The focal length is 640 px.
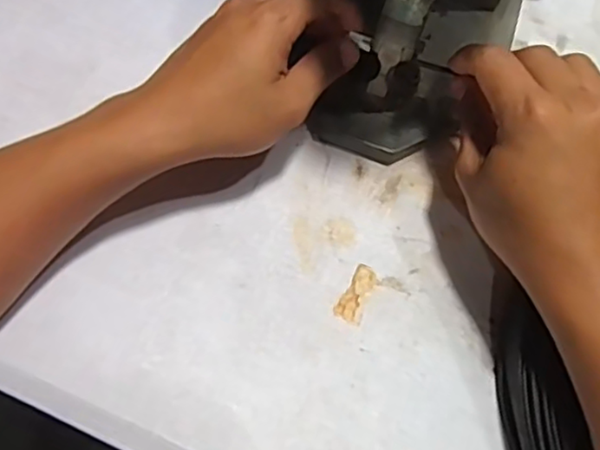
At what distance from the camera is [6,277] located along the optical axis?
1.057 feet

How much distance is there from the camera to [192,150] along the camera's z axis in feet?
1.08

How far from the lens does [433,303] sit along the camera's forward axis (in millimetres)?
384

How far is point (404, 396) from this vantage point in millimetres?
365

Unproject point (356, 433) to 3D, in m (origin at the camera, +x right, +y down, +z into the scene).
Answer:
(0.027, 0.103, 0.355)

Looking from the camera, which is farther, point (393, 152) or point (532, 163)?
point (393, 152)

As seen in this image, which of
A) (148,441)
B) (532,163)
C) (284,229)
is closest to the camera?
(532,163)

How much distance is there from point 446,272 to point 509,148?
0.10m

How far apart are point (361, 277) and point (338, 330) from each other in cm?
3.3

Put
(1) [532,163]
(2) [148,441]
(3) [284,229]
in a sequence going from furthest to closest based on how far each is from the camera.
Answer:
(3) [284,229], (2) [148,441], (1) [532,163]

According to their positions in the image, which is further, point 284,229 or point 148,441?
point 284,229

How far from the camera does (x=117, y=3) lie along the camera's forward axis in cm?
42.2

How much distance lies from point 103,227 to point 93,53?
0.407 feet

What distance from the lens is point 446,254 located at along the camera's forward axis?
15.51 inches

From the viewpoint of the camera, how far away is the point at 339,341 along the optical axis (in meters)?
0.37

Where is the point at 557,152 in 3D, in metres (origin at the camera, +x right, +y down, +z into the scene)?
(0.117, -0.035, 0.300)

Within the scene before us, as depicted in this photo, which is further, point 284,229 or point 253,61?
point 284,229

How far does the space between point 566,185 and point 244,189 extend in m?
0.18

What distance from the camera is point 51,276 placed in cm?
36.1

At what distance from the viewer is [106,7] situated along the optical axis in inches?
16.59

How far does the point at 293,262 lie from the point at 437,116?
131 mm

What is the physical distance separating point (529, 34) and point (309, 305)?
0.830ft

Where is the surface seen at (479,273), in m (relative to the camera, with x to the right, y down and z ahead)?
(0.103, 0.025, 0.393)
